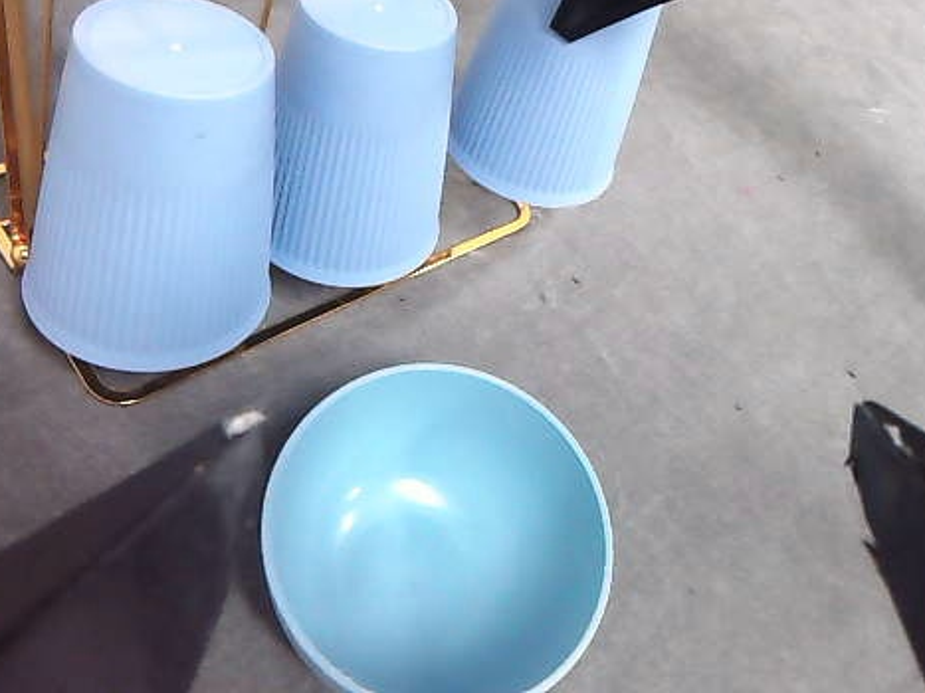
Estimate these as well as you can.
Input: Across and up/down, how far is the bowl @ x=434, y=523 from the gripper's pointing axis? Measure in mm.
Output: Left 49mm, then down 162mm
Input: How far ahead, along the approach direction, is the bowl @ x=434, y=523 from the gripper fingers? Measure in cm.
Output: 18.1cm
